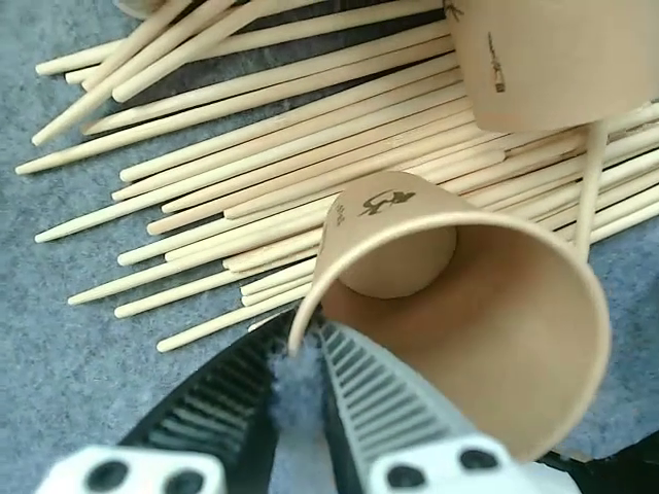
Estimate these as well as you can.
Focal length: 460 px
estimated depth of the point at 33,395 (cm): 23.9
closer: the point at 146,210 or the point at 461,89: point at 461,89
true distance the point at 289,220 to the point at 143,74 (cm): 7.7
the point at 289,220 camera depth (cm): 19.4
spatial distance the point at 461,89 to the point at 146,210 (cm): 13.7
